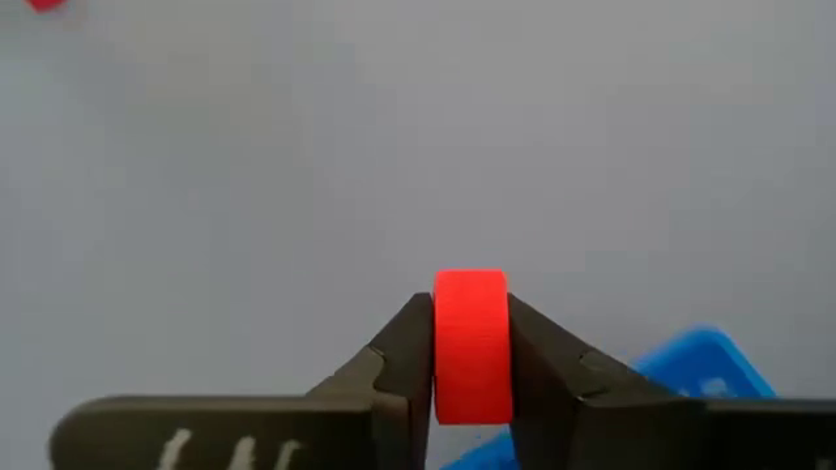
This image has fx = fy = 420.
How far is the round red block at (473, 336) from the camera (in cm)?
9.2
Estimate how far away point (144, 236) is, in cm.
30.3
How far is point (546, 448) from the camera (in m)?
0.07
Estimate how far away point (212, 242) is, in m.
0.29
